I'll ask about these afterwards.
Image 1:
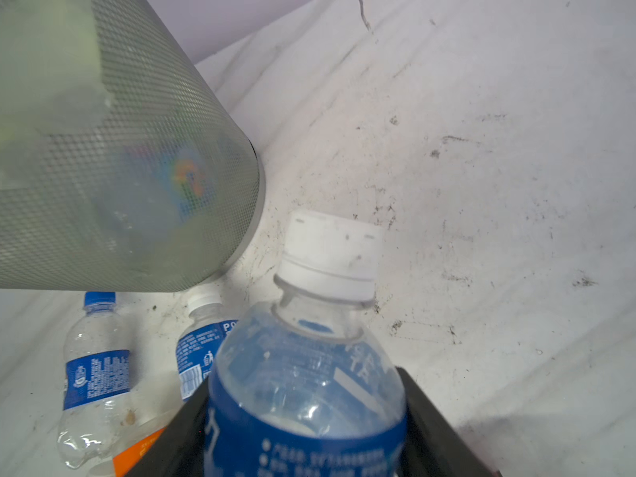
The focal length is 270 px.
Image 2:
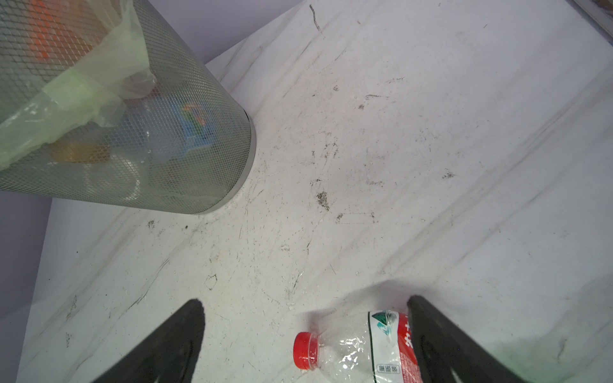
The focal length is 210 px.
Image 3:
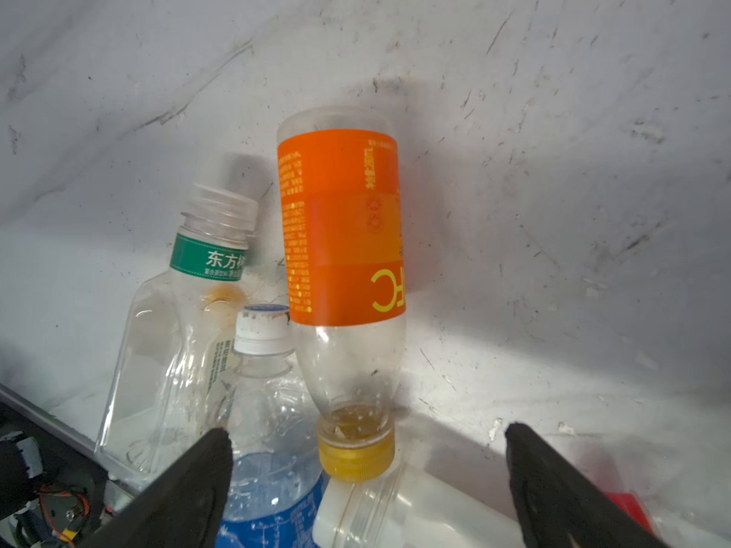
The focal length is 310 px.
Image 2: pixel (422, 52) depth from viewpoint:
30.7 centimetres
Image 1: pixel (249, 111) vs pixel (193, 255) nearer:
pixel (193, 255)
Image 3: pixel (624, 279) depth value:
14.3 centimetres
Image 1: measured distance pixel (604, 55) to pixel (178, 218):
38.4 centimetres
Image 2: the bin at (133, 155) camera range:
21.4 centimetres
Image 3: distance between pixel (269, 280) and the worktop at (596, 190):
19.0 centimetres
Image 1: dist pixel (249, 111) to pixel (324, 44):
12.5 centimetres
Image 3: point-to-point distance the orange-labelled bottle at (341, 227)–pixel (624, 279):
13.3 centimetres
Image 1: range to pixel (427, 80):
28.6 centimetres
